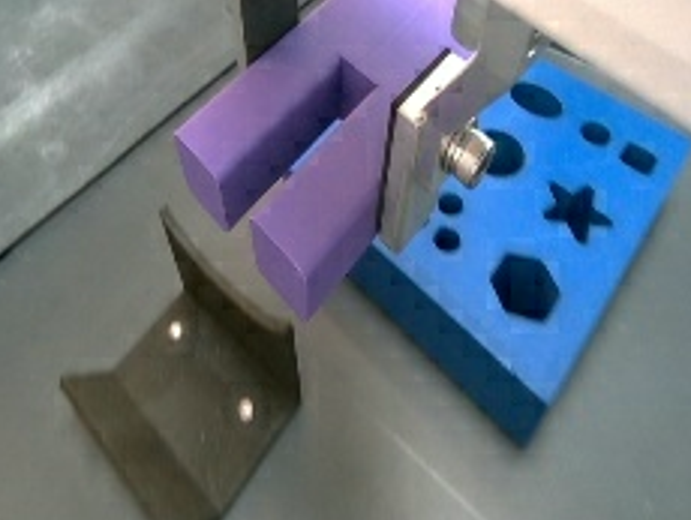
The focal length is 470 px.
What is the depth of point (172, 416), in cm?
32.1
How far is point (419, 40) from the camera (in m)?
0.15
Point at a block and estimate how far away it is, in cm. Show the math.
Pixel: (506, 284)
Opposite edges: (437, 361), (609, 93)
Apparent size = √((609 − 437)² + (361 − 93)²) = 318 px
Actual size ≈ 23.6 cm
Depth = focal length × actual size ÷ apparent size = 470 × 23.6 ÷ 318 = 34.9 cm
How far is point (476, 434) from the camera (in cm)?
30.8
